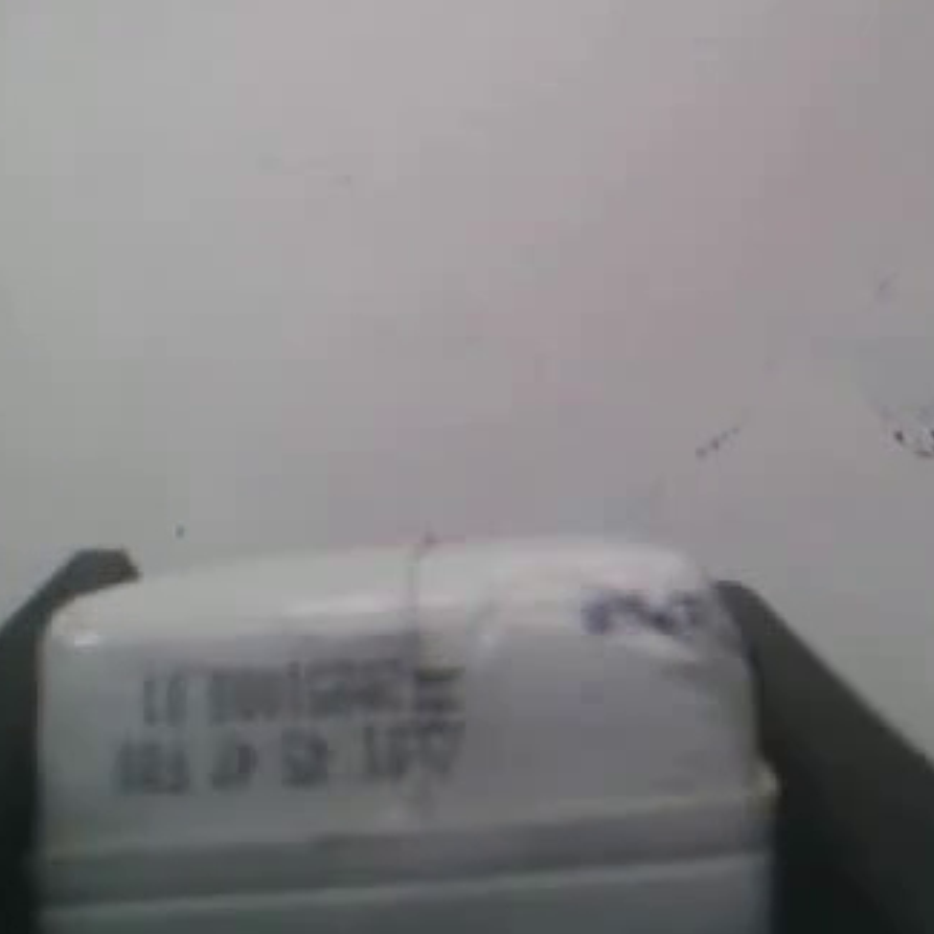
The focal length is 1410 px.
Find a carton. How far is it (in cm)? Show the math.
Location: (406, 774)
Edge pixels: (38, 793), (774, 793)
Span in the image = 774 - 38 = 736 px
Real span ≈ 4.3 cm
Distance from the camera = focal length × real span / span in the image = 1410 × 4.3 / 736 = 8.2 cm
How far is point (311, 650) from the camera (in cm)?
8.6
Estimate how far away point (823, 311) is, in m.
0.185
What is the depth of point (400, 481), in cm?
19.0
